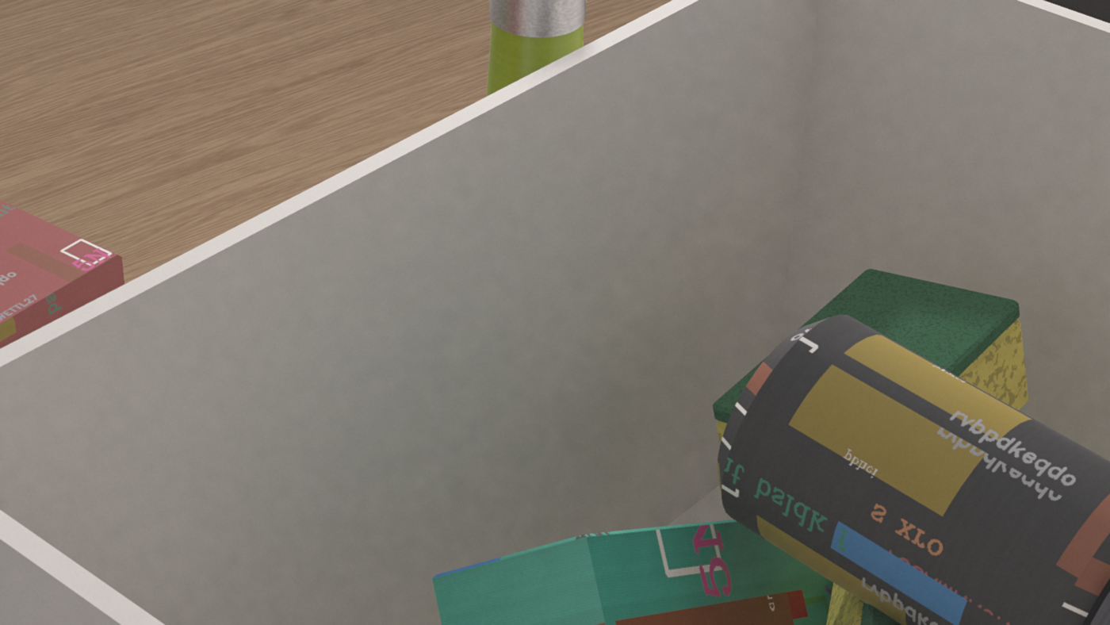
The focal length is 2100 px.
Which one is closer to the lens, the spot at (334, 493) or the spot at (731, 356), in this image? The spot at (334, 493)
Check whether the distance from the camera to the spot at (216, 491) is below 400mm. No
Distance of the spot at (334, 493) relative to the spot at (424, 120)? 2378mm
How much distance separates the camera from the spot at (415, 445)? 629mm
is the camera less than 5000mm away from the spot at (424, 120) Yes
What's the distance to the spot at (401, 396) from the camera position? 613mm
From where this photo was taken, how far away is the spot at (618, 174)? 658mm
